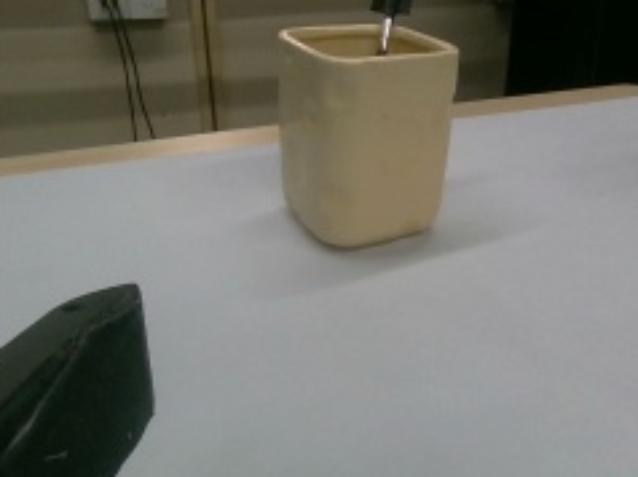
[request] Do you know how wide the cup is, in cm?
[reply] 9.4 centimeters
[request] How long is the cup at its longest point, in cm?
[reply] 13.5 centimeters
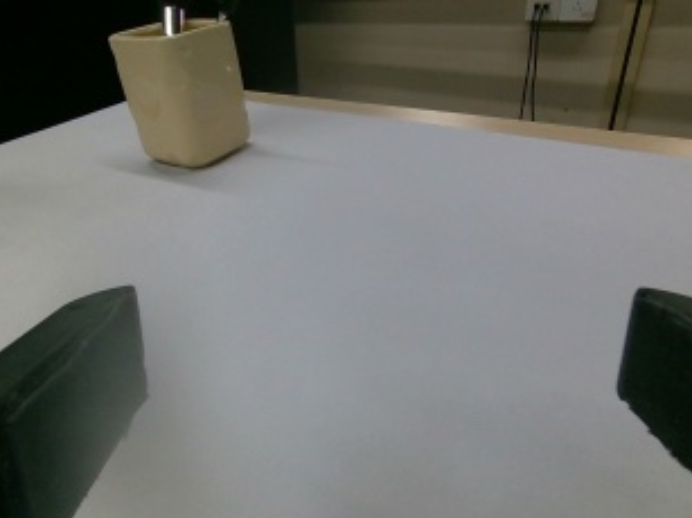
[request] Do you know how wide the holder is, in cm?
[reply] 9.6 centimeters
